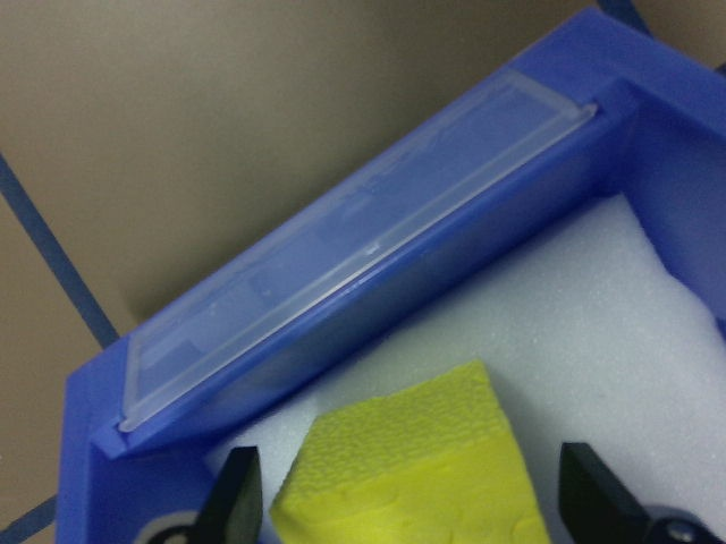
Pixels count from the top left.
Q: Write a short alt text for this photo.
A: A yellow-green object sits between dark gripper fingers over a blue bin with a white padded bottom.
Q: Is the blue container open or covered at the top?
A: Open at the top
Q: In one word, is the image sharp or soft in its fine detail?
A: Soft
Q: Give me the range from the camera to the spot at pixel (185, 450).
A: 18.7 cm.
Q: Which sits further from the lens, the spot at pixel (231, 409) or the block located at (413, 476)?
A: The spot at pixel (231, 409).
Q: Is the spot at pixel (600, 23) less than 30 cm from the camera?
A: Yes.
Q: What distance is there between the spot at pixel (600, 23) and the spot at pixel (339, 139)?
A: 10.0 cm.
